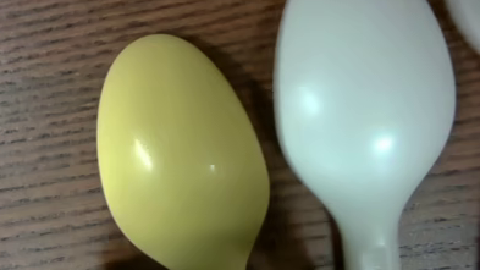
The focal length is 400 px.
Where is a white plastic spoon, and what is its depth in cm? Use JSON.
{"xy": [365, 91], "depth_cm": 6.8}
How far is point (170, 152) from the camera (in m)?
0.07
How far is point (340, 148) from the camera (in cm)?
7.0
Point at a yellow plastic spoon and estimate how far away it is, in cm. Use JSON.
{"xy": [180, 156], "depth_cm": 7.4}
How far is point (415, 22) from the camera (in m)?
0.07
